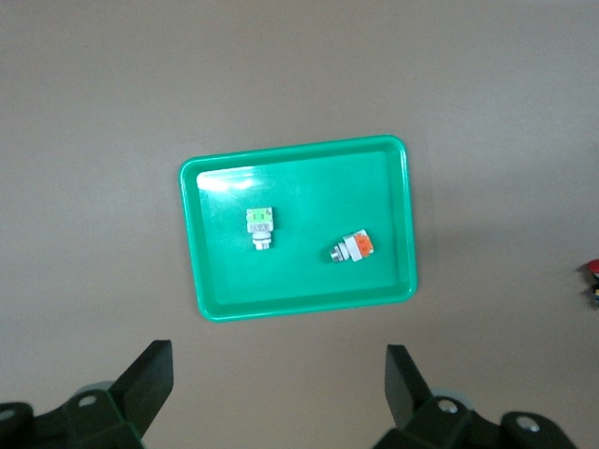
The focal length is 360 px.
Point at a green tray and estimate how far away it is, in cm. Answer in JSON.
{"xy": [328, 191], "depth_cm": 56.1}
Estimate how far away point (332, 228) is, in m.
0.57
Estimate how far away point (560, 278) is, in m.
0.58
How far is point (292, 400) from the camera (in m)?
0.60
